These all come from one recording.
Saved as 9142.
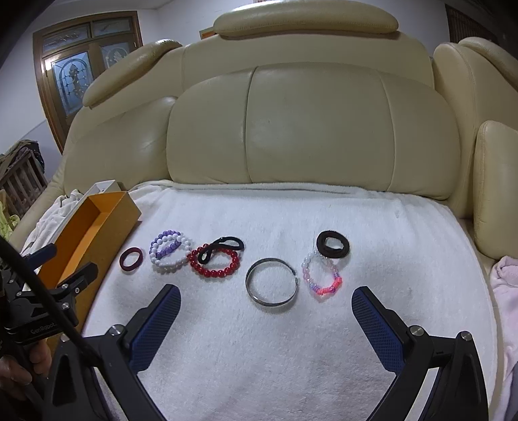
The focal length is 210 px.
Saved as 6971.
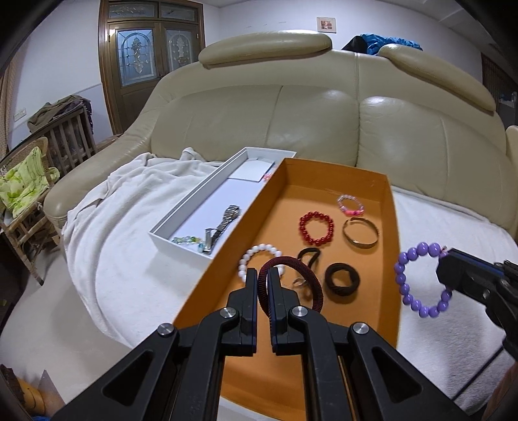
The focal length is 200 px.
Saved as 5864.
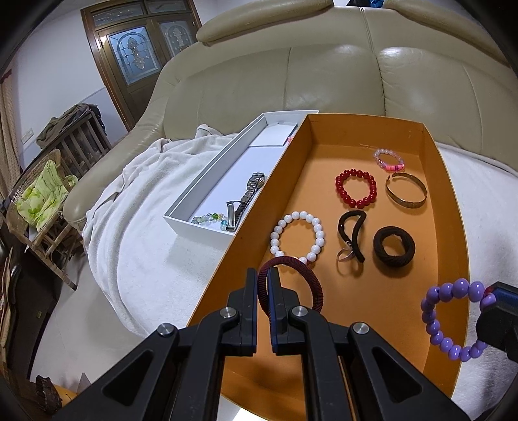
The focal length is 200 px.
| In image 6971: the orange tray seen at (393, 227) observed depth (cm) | 22 |
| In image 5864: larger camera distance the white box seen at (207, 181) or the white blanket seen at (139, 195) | white blanket |
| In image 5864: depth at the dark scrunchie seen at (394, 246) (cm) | 17 |
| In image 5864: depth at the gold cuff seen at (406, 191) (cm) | 20 |
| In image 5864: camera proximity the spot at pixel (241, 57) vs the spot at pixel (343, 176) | spot at pixel (343, 176) |
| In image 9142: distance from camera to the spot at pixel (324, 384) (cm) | 13 |
